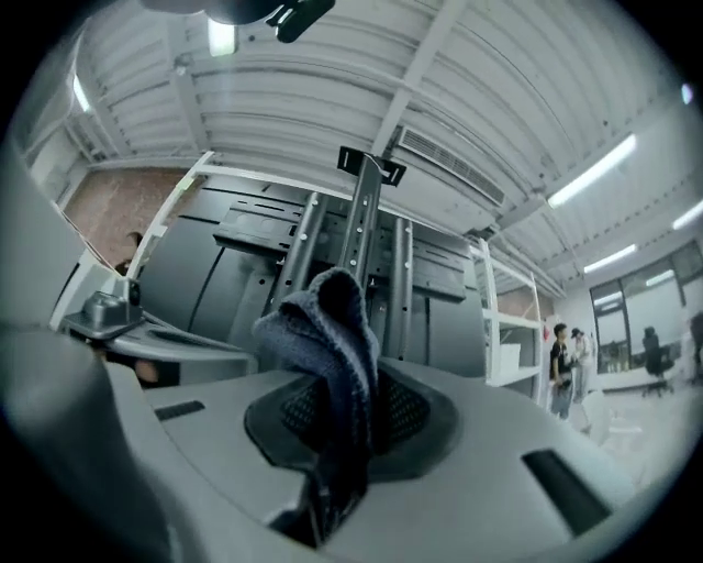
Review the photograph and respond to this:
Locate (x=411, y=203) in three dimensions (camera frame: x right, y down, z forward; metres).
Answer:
(0.579, -0.771, 1.591)

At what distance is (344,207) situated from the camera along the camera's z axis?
0.551m

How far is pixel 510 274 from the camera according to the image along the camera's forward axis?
1.107 m

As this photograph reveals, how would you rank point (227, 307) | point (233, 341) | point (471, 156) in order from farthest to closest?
point (471, 156) > point (227, 307) > point (233, 341)

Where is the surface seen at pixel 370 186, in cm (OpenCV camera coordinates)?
(4.6, -27.7, 46.1)

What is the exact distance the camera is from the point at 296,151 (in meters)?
1.507

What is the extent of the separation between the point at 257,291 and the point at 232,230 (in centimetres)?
15.5

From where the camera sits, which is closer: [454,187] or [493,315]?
[493,315]

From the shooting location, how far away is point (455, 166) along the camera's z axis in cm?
114.5

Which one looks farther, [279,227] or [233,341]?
[279,227]

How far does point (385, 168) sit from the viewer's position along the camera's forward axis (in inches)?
22.12

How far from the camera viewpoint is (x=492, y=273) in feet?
3.198

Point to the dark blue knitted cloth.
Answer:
(328, 323)

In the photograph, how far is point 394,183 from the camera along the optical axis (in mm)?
626

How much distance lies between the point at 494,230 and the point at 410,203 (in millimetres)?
1149

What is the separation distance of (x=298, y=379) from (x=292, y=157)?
2190 mm

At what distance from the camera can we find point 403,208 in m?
1.667

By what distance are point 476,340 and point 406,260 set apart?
398mm
